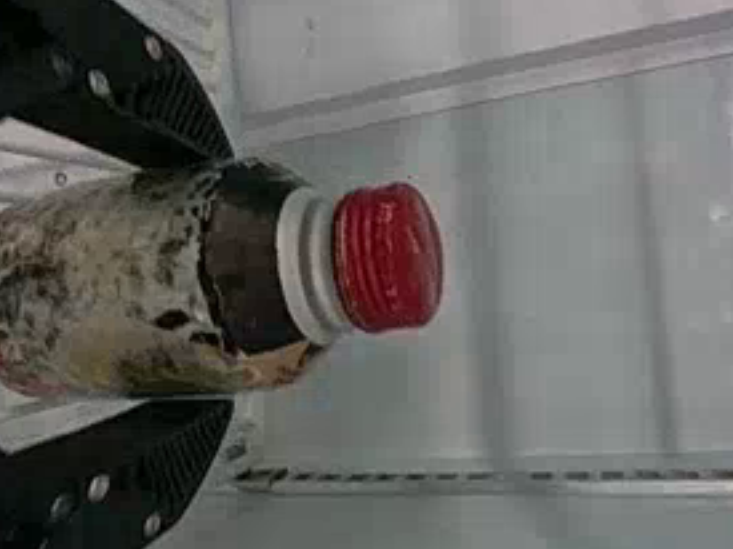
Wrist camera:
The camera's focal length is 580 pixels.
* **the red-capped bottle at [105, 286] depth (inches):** 5.9
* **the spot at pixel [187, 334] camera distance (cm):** 14.4
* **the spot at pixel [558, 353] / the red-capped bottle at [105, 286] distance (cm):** 20.2
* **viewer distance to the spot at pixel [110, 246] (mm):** 152
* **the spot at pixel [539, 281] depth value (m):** 0.275
